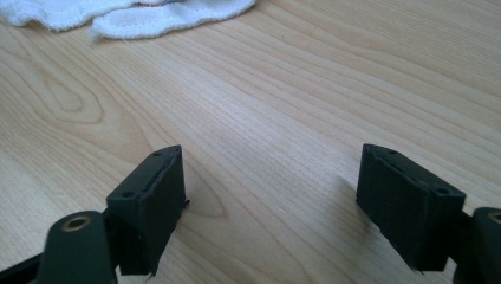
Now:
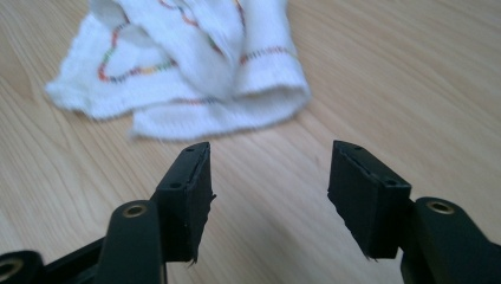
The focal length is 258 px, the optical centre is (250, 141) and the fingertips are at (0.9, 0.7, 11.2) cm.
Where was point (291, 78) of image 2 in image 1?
out of view
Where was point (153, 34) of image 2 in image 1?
out of view
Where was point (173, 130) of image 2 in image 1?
[135, 29]
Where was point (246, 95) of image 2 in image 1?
out of view
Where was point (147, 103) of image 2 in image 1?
[105, 9]
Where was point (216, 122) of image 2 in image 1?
[179, 18]
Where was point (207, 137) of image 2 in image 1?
[170, 32]
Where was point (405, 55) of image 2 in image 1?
out of view
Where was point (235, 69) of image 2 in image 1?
out of view
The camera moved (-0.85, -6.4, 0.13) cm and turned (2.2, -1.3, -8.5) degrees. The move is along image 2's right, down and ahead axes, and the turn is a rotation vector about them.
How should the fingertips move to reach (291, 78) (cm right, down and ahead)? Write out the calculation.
Match in image 1: out of view, so can't triangulate
Estimated depth ≈ 16.6 cm
Right of the camera = (x - centre x) × depth / focal length = (291 - 250) × 16.6 / 258 = 2.6 cm
Down from the camera = (y - centre y) × depth / focal length = (78 - 141) × 16.6 / 258 = -4.1 cm
Offset = (right, down, depth) - fingertips = (2.6, -4.1, 16.6) - (0.9, 0.7, 11.2) = (1.7, -4.8, 5.4) cm
If I closed now, would that point be between the fingertips? no
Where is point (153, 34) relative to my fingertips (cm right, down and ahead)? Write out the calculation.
Match in image 1: out of view, so can't triangulate
Estimated depth ≈ 18.0 cm
Right of the camera = (x - centre x) × depth / focal length = (153 - 250) × 18.0 / 258 = -6.8 cm
Down from the camera = (y - centre y) × depth / focal length = (34 - 141) × 18.0 / 258 = -7.5 cm
Offset = (right, down, depth) - fingertips = (-6.8, -7.5, 18.0) - (0.9, 0.7, 11.2) = (-7.7, -8.2, 6.8) cm
If I closed now, would that point be between the fingertips? no
